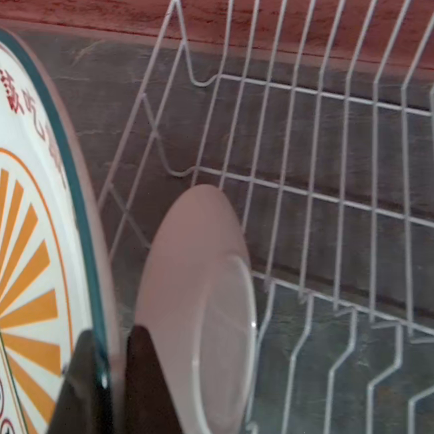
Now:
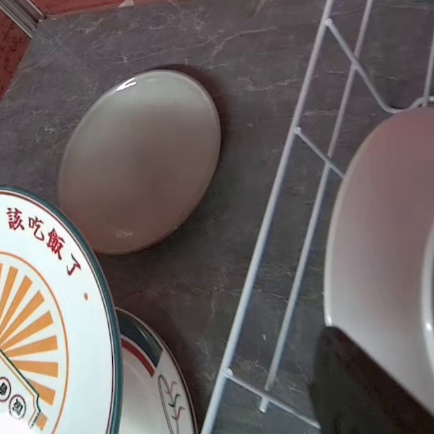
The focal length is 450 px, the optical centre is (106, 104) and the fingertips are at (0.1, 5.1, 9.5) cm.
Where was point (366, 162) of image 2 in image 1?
[172, 229]
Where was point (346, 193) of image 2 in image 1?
[157, 254]
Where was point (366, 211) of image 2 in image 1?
[168, 271]
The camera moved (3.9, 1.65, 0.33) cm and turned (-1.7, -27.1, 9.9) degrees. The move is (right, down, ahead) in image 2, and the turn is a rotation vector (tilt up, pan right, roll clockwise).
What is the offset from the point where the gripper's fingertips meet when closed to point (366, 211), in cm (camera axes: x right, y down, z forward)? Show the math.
Match in image 1: (168, 271)
Lens distortion: small
Corrected for the turn = (168, 271) rotated by (1.7, 27.1, -9.9) degrees = (453, 254)
Disparity in x = 453 − 366 = 87 px
Pixels from centre = 453 − 106 = 347 px
Depth = (focal length × move right − pixels from centre × move ahead) ÷ disparity = (450 × 3.9 − 347 × 0.33) ÷ 87 = (1755 − 114.51) ÷ 87 = 1640.49 ÷ 87 = 18.9 cm
Right of the camera ≈ 11.0 cm
Down from the camera ≈ 4.2 cm
Offset = (right, down, depth) − fingertips = (11.0, 4.2, 18.9) − (0.1, 5.1, 9.5) = (10.9, -0.9, 9.4) cm
If I closed now, would that point be between the fingertips? no
